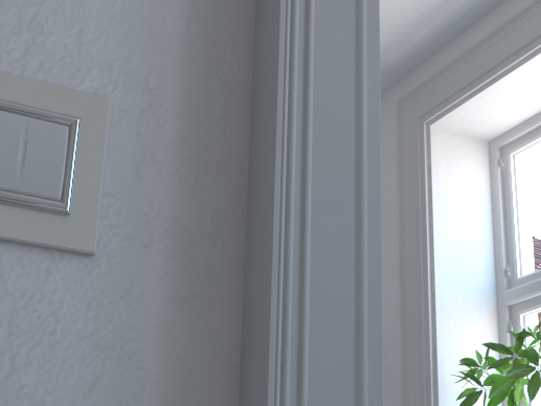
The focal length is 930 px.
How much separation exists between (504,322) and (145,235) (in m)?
2.92

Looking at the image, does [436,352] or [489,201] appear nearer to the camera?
[436,352]

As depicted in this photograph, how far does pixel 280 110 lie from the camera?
2.46ft

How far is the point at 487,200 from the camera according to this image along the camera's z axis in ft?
11.9

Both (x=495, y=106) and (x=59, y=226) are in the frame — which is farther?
(x=495, y=106)

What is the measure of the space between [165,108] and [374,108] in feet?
0.59

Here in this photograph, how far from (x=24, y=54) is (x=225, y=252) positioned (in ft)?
0.70

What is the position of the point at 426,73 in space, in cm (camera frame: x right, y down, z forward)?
(62, -52, 370)

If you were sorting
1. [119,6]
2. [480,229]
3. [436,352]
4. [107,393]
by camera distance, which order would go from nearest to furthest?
[107,393] < [119,6] < [436,352] < [480,229]

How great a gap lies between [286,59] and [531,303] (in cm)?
281

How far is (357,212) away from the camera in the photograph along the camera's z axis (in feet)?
2.48

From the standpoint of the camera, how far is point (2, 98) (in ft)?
2.28

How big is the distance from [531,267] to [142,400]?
9.75 ft

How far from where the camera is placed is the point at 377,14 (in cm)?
84

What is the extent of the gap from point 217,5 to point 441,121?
2867 millimetres

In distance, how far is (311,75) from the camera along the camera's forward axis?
78 cm

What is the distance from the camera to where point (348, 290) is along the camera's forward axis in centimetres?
73

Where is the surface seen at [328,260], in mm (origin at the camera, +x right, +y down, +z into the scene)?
(45, 45, 727)

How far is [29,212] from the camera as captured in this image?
2.21 feet

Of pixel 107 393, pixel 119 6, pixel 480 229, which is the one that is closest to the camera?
pixel 107 393

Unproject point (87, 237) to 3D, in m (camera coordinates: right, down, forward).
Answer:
(-0.13, 0.03, 0.69)

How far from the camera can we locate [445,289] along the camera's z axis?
3.40 metres

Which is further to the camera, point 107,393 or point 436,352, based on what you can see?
point 436,352
